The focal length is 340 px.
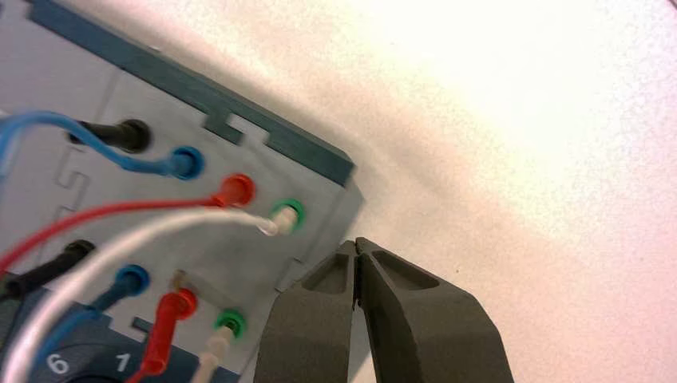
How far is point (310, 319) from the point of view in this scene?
74 mm

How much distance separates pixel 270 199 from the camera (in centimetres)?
16.7

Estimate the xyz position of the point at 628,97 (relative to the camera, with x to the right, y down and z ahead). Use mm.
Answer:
(185, -58, 213)

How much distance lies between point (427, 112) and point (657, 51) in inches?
5.70

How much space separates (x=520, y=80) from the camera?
0.212m

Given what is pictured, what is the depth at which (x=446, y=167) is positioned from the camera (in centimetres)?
22.2

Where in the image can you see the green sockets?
(287,211)

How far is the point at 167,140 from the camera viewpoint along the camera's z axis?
0.518 feet

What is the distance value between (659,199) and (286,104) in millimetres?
256

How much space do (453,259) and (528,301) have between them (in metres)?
0.065

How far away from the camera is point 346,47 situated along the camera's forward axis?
0.683ft

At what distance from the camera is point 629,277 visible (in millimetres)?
237

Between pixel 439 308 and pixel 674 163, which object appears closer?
pixel 439 308

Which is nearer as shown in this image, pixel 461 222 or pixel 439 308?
pixel 439 308

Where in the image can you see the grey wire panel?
(117,116)

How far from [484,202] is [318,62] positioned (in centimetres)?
14.2

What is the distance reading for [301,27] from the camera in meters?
0.206

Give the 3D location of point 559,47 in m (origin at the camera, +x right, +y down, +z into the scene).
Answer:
(0.137, -0.088, 0.208)
